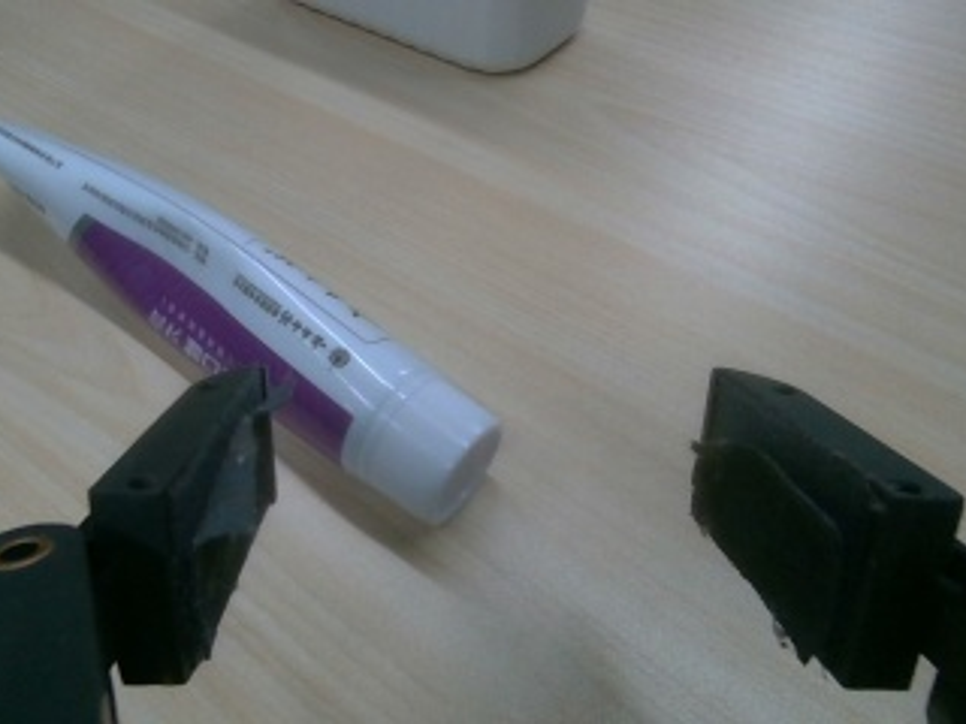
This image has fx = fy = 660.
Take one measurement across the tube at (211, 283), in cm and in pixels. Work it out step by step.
Actual size ≈ 3.6 cm
Opposite edges: (169, 342), (248, 232)
Size in pixels = √((248 - 169)² + (342 - 232)²) = 135 px
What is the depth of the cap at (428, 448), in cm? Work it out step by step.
Actual size ≈ 2.6 cm
Opposite edges: (393, 500), (465, 396)
Size in pixels = √((465 - 393)² + (500 - 396)²) = 126 px
Depth = focal length × actual size / size in pixels = 660 × 2.6 / 126 = 13.6 cm
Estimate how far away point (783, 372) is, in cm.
17.4
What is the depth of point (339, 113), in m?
0.250
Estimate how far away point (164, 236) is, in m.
0.167
